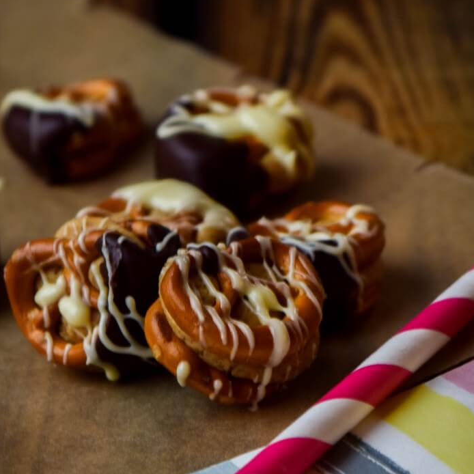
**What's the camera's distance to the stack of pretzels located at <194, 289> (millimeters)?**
Around 224 millimeters.

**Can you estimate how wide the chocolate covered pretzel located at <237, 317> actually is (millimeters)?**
It's about 27 millimeters across.

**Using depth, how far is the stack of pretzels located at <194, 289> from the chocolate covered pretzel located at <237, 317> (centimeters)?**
0.8 centimeters or so.

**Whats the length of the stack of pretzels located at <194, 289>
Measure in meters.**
Around 0.057 meters, longest side.

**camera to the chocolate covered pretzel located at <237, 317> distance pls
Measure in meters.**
I'd estimate 0.225 meters.

